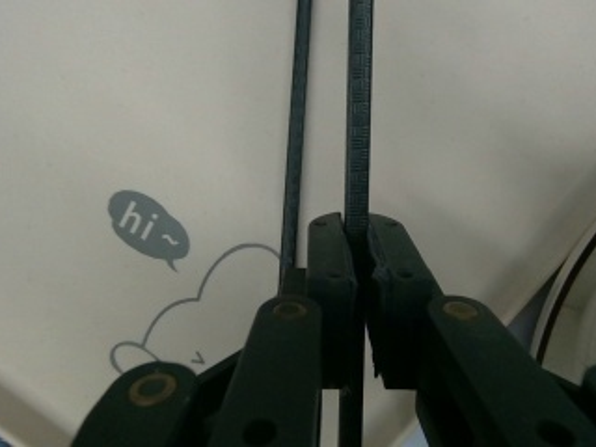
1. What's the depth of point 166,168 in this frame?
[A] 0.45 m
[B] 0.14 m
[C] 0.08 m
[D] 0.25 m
[B]
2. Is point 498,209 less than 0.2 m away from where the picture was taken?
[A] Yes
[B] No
[A]
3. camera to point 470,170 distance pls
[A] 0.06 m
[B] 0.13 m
[B]
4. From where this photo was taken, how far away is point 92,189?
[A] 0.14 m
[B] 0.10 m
[A]
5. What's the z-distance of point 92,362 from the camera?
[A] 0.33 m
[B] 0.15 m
[B]
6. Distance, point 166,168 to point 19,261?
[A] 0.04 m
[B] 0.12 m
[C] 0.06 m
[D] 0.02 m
[C]
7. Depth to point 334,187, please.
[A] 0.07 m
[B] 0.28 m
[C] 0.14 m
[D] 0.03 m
[C]
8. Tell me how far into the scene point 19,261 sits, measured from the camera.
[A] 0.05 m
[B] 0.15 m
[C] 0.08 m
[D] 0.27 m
[B]
